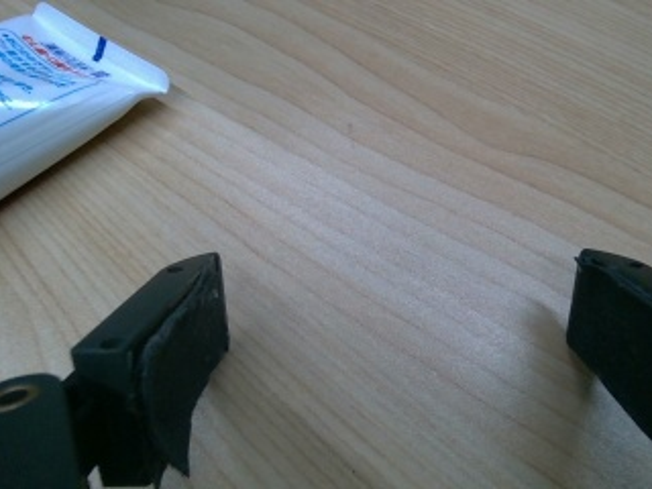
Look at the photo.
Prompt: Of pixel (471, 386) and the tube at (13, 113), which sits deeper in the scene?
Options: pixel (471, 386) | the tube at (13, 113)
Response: the tube at (13, 113)

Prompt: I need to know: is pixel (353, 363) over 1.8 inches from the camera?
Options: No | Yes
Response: Yes

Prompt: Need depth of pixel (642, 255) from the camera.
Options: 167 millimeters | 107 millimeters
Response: 107 millimeters

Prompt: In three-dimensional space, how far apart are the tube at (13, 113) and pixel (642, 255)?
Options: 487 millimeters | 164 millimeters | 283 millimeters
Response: 164 millimeters

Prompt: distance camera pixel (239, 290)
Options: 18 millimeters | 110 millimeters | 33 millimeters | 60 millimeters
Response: 110 millimeters

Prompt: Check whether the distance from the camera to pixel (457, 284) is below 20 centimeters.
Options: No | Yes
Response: Yes

